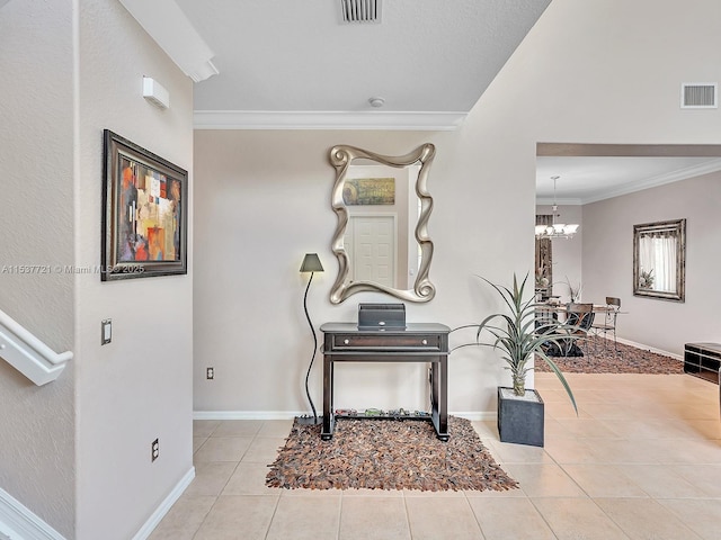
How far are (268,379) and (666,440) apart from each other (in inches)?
129

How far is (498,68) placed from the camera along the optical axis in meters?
2.38

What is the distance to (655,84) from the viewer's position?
3248mm

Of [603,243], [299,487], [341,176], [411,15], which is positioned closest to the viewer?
[411,15]

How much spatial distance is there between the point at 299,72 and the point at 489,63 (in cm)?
123

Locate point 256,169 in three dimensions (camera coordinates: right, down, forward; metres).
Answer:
(-0.92, -0.89, 3.25)

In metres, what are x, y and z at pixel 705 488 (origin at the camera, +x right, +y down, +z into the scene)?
(2.15, 1.37, 2.29)

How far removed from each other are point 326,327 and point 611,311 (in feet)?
15.2

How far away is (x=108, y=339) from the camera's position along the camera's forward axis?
1.57 m

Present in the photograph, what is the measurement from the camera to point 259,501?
7.04 ft

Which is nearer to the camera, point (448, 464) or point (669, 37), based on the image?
point (448, 464)

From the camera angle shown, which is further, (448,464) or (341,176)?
(341,176)

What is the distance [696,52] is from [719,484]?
3.49m

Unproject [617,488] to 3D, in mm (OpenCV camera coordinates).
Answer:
(1598, 1360, 2285)

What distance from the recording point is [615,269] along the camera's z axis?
6.64 meters

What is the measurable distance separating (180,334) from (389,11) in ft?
6.95

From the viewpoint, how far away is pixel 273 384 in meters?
3.29

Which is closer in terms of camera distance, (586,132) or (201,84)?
(201,84)

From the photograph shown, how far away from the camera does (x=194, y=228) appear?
128 inches

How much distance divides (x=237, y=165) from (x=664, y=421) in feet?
14.5

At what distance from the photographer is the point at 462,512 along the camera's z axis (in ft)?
6.76

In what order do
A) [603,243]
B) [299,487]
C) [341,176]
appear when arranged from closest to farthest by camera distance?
[299,487], [341,176], [603,243]

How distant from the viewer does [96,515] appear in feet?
4.88
